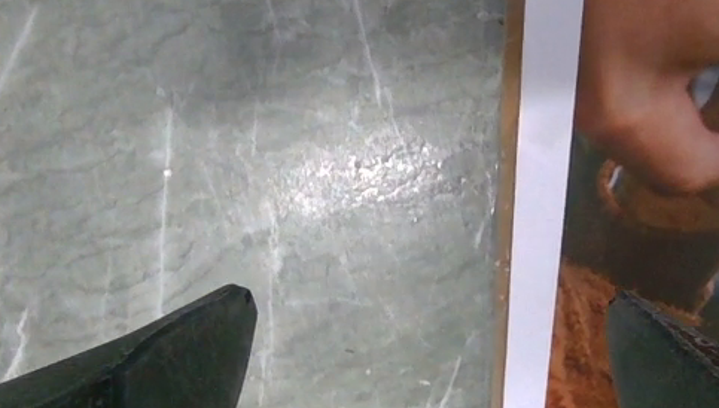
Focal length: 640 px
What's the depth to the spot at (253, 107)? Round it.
0.19 meters
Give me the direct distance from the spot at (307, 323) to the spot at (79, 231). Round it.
0.08 meters
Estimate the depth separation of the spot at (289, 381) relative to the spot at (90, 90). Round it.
0.05 meters
